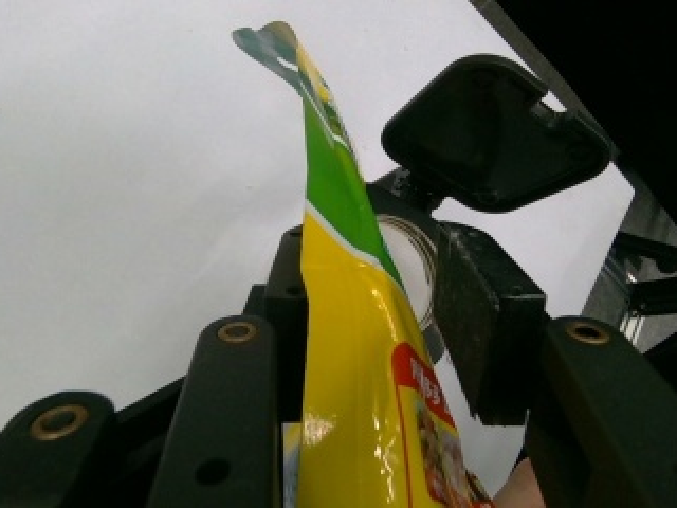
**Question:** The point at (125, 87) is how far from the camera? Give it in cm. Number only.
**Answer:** 25.7

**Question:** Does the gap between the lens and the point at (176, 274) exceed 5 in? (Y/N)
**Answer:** Y

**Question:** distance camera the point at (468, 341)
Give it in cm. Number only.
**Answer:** 9.2

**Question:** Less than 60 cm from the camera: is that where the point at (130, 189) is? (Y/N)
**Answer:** Y

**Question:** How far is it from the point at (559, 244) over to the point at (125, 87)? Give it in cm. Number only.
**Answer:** 33.7

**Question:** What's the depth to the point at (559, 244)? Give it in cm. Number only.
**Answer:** 37.8

